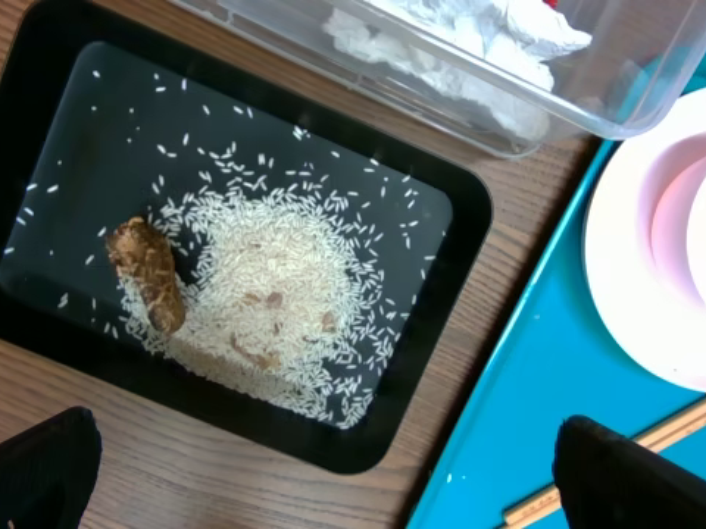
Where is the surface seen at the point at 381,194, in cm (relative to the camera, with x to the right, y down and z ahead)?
(1.7, -4.3, 29.5)

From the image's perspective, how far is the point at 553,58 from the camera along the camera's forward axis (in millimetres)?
271

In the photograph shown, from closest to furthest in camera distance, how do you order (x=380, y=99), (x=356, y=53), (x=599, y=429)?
(x=599, y=429)
(x=356, y=53)
(x=380, y=99)

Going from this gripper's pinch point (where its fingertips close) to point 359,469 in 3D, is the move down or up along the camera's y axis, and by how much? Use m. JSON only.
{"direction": "down", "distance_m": 0.083}

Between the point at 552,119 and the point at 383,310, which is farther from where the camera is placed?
the point at 383,310

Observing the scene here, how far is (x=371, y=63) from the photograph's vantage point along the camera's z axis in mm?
273

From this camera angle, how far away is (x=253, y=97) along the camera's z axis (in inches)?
10.98

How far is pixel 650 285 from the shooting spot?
0.307 metres

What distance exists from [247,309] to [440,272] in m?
0.120

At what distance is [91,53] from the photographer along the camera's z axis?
10.74 inches

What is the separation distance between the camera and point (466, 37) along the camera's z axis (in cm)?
26.6

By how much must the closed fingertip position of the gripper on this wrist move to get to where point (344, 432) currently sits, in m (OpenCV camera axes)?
(0.000, 0.074, 0.211)

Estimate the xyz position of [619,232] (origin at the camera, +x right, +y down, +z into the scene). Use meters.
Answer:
(0.162, -0.019, 0.298)

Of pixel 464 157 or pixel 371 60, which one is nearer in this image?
pixel 371 60

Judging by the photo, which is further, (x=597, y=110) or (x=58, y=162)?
(x=58, y=162)

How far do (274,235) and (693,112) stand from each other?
259 millimetres

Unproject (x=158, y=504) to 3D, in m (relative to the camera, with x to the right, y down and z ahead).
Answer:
(-0.129, 0.158, 0.306)

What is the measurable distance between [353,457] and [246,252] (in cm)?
14.0

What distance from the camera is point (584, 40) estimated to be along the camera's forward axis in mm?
258

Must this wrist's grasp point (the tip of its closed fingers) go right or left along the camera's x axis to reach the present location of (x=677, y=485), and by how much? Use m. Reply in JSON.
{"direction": "right", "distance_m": 0.051}

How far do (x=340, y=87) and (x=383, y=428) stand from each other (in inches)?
8.27

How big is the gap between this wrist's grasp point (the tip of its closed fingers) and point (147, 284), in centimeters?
19.9

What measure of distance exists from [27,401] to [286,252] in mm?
193

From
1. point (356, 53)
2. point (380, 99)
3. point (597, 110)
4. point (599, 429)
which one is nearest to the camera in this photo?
point (599, 429)

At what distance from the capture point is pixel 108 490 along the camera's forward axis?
30.2cm

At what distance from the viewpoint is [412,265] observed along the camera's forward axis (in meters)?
0.301

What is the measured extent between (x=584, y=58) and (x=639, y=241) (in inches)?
4.59
